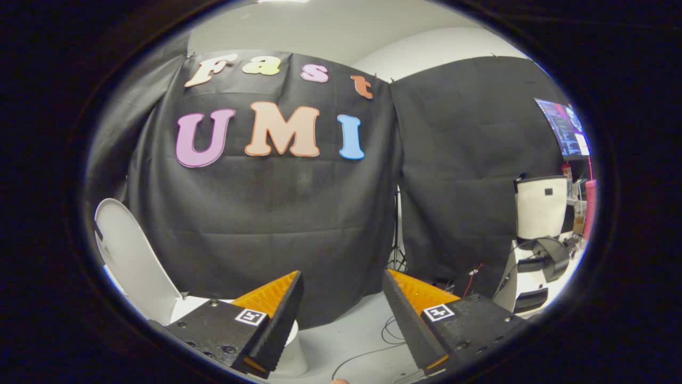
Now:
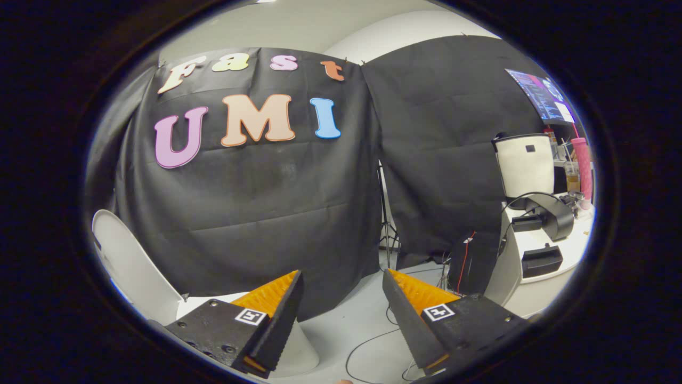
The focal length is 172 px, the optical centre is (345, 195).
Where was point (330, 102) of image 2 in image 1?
[357, 121]
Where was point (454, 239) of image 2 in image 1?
[461, 269]
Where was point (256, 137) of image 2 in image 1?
[280, 150]
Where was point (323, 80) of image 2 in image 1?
[351, 96]
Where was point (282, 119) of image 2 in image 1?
[308, 134]
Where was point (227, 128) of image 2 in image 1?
[252, 136]
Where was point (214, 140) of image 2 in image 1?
[238, 145]
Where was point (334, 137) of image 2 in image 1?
[358, 158]
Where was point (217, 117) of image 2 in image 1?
[243, 122]
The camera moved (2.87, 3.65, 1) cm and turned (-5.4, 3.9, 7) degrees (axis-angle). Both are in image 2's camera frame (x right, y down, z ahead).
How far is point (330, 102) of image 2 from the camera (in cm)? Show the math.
Same point in image 1: (357, 121)
Lens distortion: too large to triangulate
Depth ~ 81.8 cm
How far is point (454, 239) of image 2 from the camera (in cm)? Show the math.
Same point in image 1: (461, 269)
Lens distortion: too large to triangulate
Depth ~ 66.2 cm
